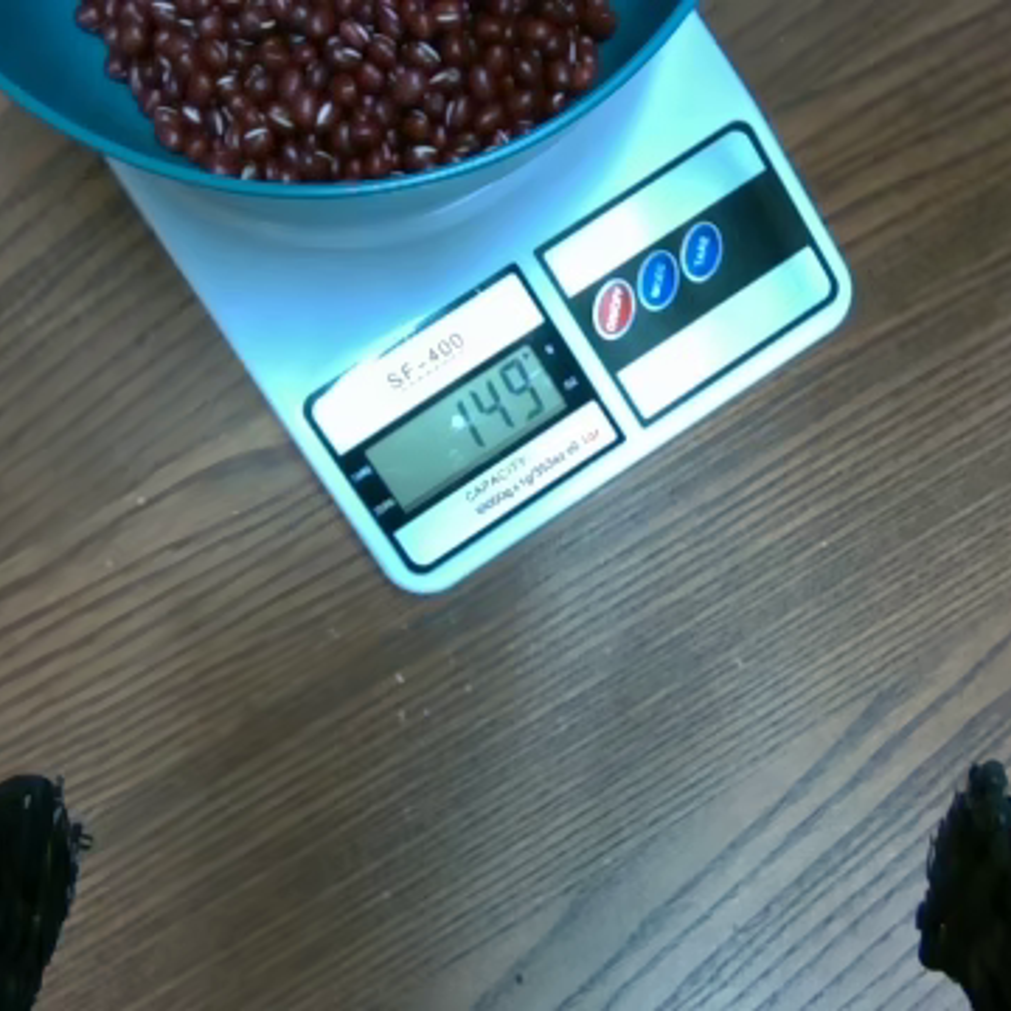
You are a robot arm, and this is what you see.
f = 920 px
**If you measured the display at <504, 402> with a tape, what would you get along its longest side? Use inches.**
2.1 in

